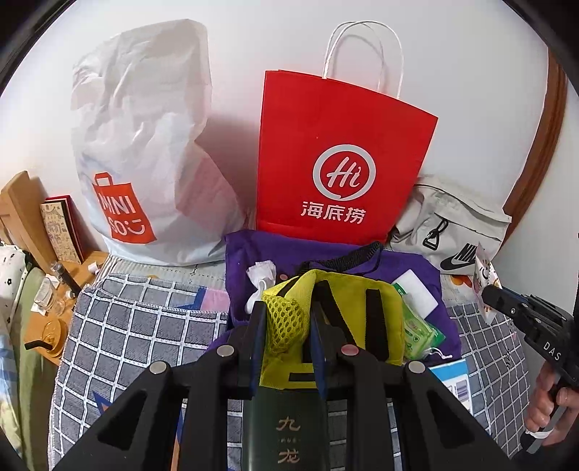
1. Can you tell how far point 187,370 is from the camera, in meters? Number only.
0.070
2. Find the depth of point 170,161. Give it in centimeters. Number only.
18.0
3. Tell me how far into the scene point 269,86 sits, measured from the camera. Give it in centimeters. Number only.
19.6
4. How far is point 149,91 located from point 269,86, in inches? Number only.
5.1
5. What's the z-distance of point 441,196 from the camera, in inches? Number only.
12.1
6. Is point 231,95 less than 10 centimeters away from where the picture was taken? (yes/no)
No.
